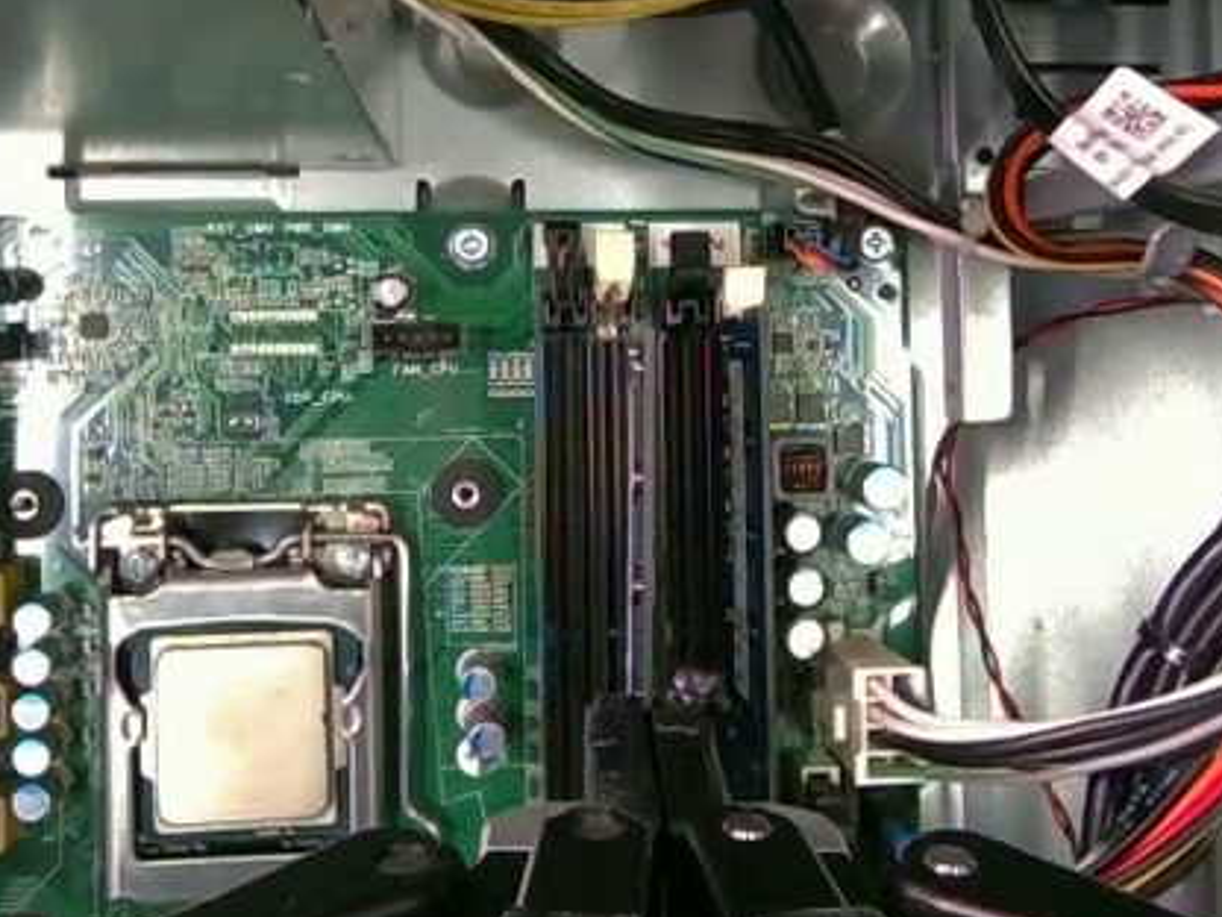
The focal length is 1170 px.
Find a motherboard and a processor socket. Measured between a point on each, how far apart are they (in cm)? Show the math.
Motherboard: at (107, 562), depth ≈ 19.6 cm
Processor socket: at (239, 703), depth ≈ 19.4 cm
Offset across the image ≈ 3.3 cm
Depth offset = 19.6 - 19.4 = 0.2 cm
Straight-line distance = √(offset across the image² + depth offset²) = √(3.3² + 0.2²) = 3.3 cm
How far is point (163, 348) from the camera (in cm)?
20.1
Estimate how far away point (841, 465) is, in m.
0.207
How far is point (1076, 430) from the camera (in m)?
0.230
